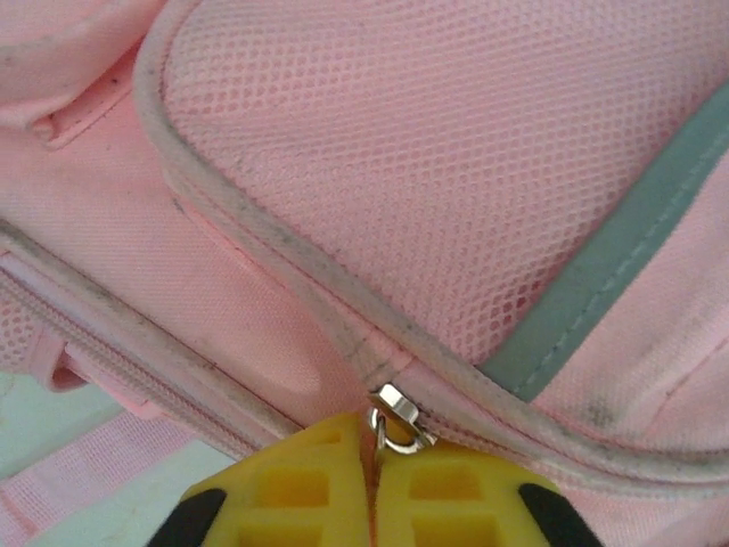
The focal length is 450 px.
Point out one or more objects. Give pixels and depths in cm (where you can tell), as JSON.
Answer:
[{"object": "mesh pocket", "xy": [456, 171]}, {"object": "silver zipper slider", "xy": [401, 418], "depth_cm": 7.6}]

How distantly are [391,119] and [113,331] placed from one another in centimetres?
8.1

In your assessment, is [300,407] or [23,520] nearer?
[300,407]

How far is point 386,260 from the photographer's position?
3.06 inches

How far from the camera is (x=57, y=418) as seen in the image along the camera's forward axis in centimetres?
18.2

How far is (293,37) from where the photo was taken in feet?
0.27

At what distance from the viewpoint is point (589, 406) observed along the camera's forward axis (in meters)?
0.08

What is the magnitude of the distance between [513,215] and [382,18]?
44 millimetres

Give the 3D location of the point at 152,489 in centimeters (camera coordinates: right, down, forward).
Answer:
(-8.9, 9.0, 18.5)

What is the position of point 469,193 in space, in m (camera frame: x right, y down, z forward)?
(0.018, -0.013, 0.076)

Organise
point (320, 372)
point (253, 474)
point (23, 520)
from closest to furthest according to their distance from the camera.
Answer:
1. point (253, 474)
2. point (320, 372)
3. point (23, 520)

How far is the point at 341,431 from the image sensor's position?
8.3cm

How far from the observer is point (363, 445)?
78 millimetres

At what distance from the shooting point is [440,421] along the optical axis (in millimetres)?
76

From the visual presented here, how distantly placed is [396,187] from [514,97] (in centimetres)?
2.8

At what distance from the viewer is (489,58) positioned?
83 mm

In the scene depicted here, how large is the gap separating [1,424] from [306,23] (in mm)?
198
